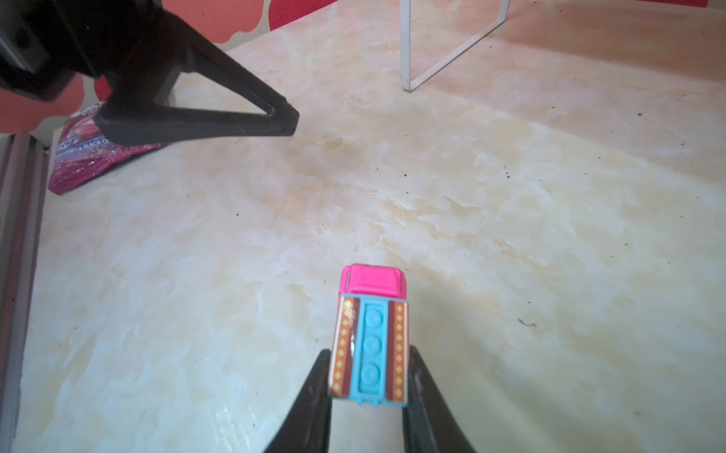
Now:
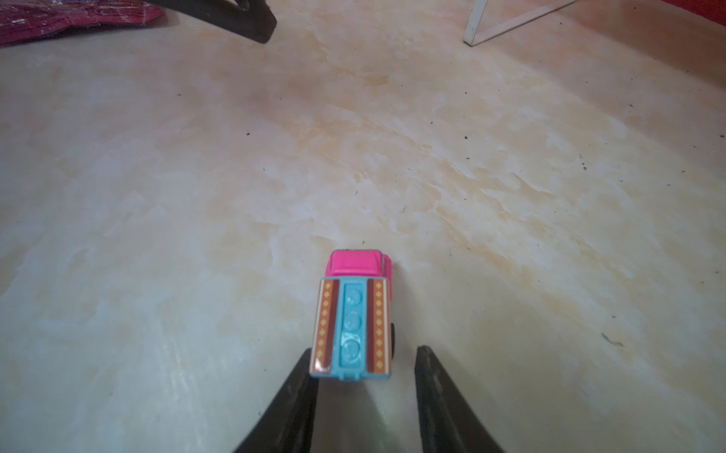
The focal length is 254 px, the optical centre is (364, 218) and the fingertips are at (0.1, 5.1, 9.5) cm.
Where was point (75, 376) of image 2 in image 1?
[133, 418]
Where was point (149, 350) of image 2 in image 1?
[179, 393]
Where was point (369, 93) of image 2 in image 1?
[327, 157]
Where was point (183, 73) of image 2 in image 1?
[189, 178]
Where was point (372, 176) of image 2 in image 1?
[330, 226]
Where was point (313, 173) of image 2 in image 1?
[286, 235]
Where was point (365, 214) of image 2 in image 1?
[325, 259]
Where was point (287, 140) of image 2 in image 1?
[266, 212]
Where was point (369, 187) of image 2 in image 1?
[328, 236]
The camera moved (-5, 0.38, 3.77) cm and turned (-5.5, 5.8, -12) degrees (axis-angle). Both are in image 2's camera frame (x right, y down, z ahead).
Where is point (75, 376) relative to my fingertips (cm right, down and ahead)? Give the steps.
In image 1: (133, 418)
Lens distortion: small, but non-square pixels can throw off triangulation
Estimated depth ≈ 9.8 cm
Right of the camera ≈ -11.2 cm
Down from the camera ≈ 5.7 cm
From the fingertips = (right, down, depth) - fingertips = (-11.2, 5.7, 9.8) - (0.1, 5.1, 9.5) = (-11.3, 0.6, 0.3) cm
Would closing now pinch that exact spot? no
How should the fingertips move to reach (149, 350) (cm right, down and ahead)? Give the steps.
In image 1: (179, 393)
Lens distortion: small
With the camera's turn undone = (179, 393) rotated by (5.5, -5.8, 12) degrees = (116, 328)
Shift in x = 116 - 149 = -33 px
Pixels from centre = 116 - 364 = -248 px
Depth = (focal length · move right - pixels from centre · move ahead) / shift = (254 · (-5) - (-248) · 3.77) / (-33) = (-1270 - (-934.96)) / (-33) = -335.04 / (-33) = 10.2 cm
Right of the camera ≈ -8.6 cm
Down from the camera ≈ 5.0 cm
From the fingertips = (right, down, depth) - fingertips = (-8.6, 5.0, 10.2) - (0.1, 5.1, 9.5) = (-8.7, -0.1, 0.7) cm
Would closing now pinch that exact spot? no
